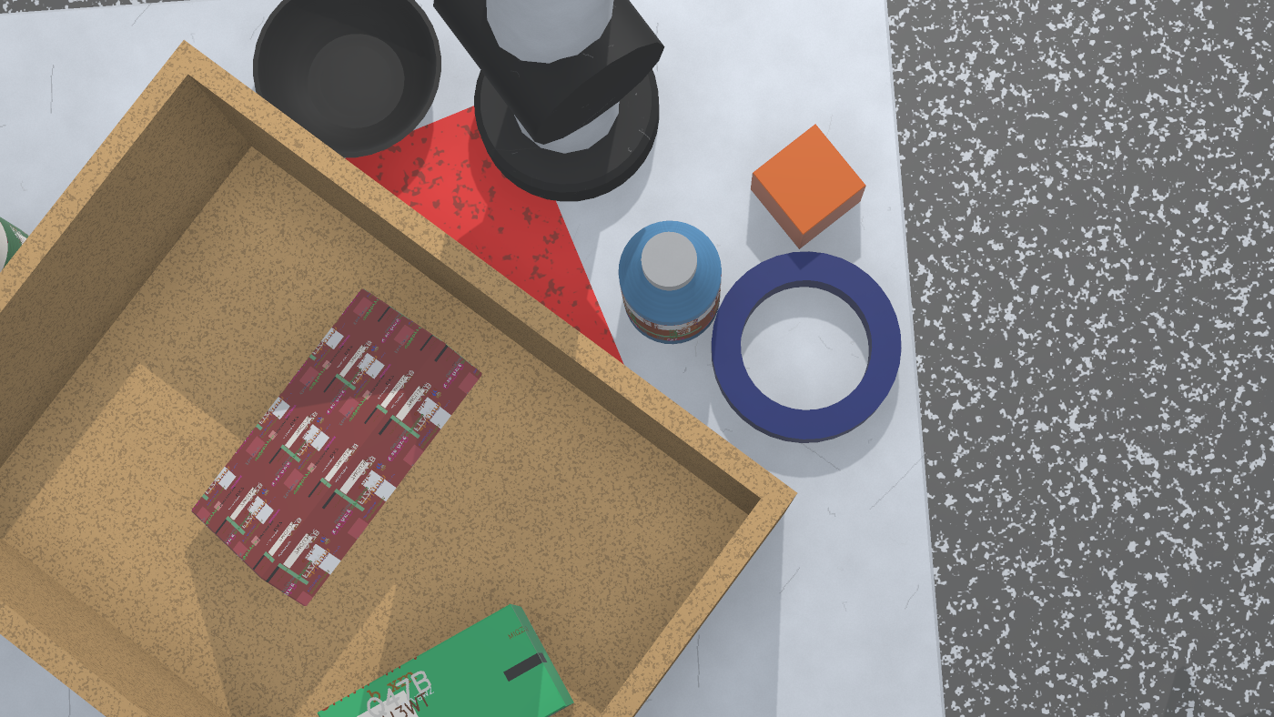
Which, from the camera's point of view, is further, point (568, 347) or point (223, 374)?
point (223, 374)

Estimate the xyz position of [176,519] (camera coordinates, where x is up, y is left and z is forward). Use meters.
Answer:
(-0.094, 0.270, 1.294)

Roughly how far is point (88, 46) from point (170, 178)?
0.496ft

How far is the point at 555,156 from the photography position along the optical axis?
4.209ft

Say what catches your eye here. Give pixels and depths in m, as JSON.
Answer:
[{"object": "bottle", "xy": [671, 281], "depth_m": 1.181}]

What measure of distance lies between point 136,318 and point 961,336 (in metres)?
0.852

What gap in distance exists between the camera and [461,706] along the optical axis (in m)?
1.196

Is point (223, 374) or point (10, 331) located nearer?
point (10, 331)

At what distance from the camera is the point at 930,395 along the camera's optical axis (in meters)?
1.925

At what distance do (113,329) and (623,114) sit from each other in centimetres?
33.0

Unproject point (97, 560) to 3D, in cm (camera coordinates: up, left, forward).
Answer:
(-11.8, 31.6, 129.2)

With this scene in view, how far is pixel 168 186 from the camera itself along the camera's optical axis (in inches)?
48.86

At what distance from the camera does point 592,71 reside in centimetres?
109.0

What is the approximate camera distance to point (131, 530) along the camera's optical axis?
1293mm

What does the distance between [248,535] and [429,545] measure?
0.379ft

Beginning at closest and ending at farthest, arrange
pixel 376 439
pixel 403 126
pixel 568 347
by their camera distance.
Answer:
1. pixel 568 347
2. pixel 376 439
3. pixel 403 126

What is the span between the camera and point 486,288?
1137mm

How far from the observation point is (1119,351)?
1926 millimetres
